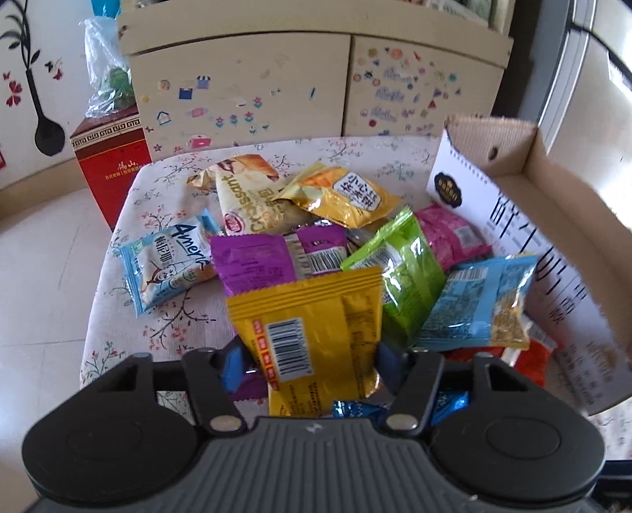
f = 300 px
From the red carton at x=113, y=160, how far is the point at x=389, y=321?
Approximately 23.5 inches.
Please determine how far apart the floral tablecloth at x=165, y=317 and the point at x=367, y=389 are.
Approximately 5.7 inches.
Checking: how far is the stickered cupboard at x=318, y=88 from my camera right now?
Approximately 13.2 inches.
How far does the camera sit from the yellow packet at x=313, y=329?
Approximately 4.8 inches.
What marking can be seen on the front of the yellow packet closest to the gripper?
It has a black-and-white barcode on it.
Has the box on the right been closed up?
No, the box on the right is open.
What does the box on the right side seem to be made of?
It seems to be made of cardboard.
